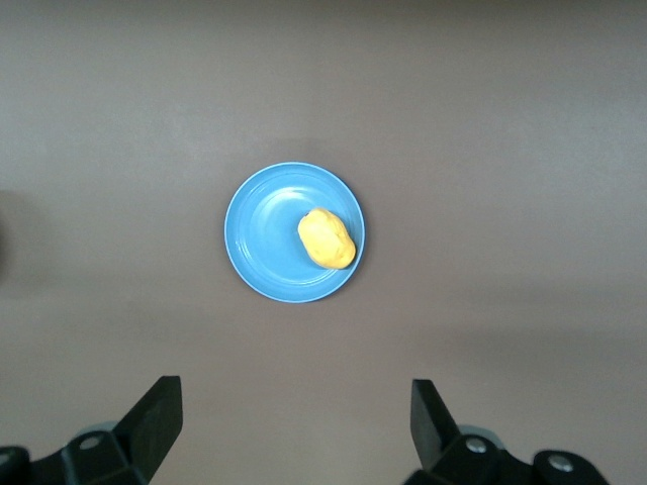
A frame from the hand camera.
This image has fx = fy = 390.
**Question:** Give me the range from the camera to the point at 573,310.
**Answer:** 54.7 cm

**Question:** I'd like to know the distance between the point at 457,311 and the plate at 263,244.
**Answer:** 29.7 cm

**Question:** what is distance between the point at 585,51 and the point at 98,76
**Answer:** 68.3 cm

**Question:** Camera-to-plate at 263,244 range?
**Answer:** 57.1 cm

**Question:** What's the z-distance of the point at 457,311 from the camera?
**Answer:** 56.3 cm

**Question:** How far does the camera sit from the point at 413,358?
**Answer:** 57.6 cm

